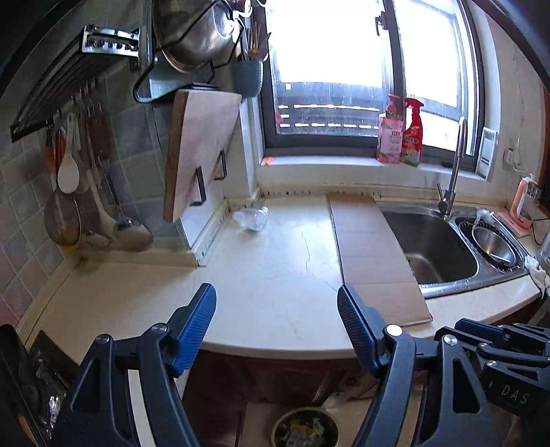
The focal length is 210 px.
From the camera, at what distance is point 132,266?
474 millimetres

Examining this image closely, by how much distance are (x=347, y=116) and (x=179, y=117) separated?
2.338ft

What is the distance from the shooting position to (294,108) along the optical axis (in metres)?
0.732

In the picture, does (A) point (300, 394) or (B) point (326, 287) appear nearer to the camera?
(B) point (326, 287)

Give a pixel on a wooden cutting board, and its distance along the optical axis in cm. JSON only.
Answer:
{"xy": [196, 148], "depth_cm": 32.9}

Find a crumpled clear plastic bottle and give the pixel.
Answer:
(251,218)

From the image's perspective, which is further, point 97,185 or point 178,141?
point 97,185

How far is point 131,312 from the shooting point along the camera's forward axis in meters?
0.353

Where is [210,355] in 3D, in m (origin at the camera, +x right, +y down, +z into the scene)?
(-0.123, 0.239, 0.351)

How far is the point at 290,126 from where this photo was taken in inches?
30.56

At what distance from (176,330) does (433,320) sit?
1.350 ft

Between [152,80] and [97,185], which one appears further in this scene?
[97,185]

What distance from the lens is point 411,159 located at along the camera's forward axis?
651 mm

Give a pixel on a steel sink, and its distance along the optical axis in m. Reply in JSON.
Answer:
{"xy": [433, 248], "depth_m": 0.625}

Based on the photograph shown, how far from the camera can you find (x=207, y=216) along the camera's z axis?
1.801ft

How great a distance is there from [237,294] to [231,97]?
0.418 m

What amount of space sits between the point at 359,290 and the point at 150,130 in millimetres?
488

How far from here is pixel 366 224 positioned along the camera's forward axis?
0.544 meters

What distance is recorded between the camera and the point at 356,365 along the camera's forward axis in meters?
0.325

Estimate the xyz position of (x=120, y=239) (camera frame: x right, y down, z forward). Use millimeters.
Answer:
(-366, 14, 413)
